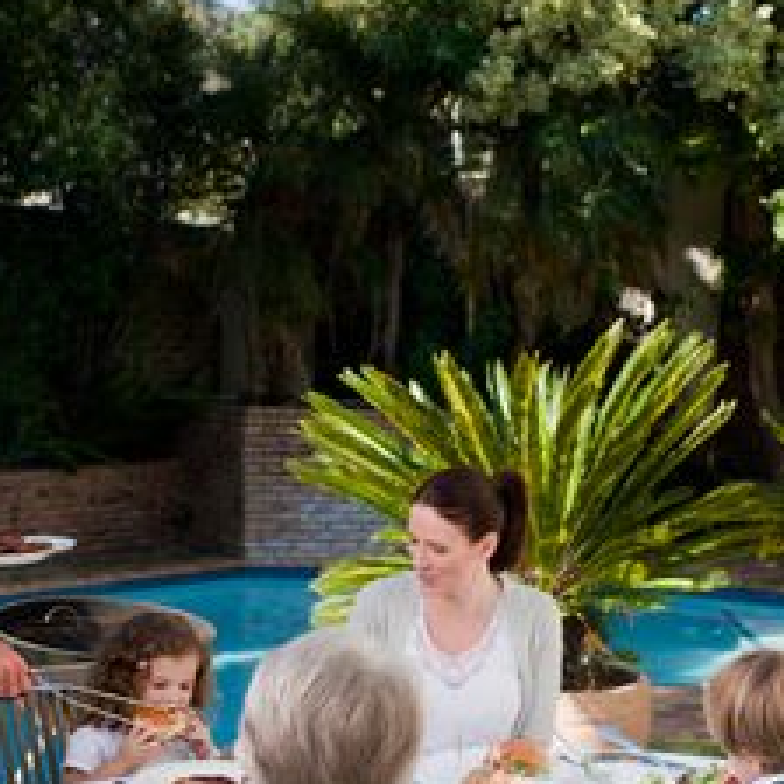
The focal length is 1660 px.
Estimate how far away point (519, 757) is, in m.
3.329
